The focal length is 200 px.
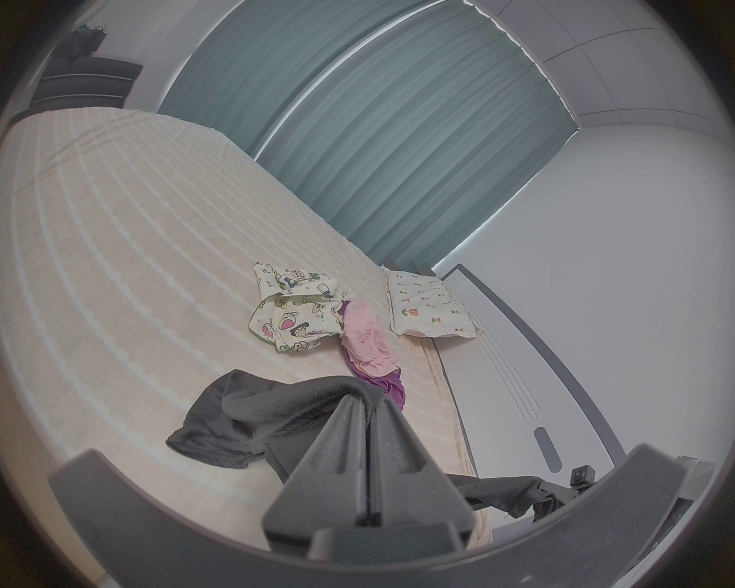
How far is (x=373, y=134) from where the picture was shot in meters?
1.265

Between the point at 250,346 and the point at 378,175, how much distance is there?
1.528 meters

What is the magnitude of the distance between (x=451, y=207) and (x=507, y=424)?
1557mm

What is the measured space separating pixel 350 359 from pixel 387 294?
2.236 ft

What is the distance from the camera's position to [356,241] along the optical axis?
1676 mm

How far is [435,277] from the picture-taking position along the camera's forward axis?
141.5 cm

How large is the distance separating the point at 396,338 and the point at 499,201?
1581mm

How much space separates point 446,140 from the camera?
125.1cm

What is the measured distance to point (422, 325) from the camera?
2.868 ft

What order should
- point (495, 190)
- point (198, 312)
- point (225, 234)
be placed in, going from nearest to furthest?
point (198, 312), point (225, 234), point (495, 190)

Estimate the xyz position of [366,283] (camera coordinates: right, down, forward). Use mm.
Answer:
(1, -55, 1017)

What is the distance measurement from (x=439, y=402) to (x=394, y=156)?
162.2 cm

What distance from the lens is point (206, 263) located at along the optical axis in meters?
0.355

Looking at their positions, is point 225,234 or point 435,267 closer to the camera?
point 225,234

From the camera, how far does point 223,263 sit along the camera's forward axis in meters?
0.395

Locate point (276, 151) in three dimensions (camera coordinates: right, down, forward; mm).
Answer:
(-735, -1157, 1319)

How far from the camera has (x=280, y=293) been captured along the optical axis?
0.402 metres

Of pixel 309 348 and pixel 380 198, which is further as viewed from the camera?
pixel 380 198

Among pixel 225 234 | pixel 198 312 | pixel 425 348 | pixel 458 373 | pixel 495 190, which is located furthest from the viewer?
pixel 495 190

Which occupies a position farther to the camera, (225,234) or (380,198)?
(380,198)

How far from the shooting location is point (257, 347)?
336 mm

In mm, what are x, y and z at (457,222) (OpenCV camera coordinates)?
(784, -614, 1567)

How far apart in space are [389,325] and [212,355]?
0.694 metres
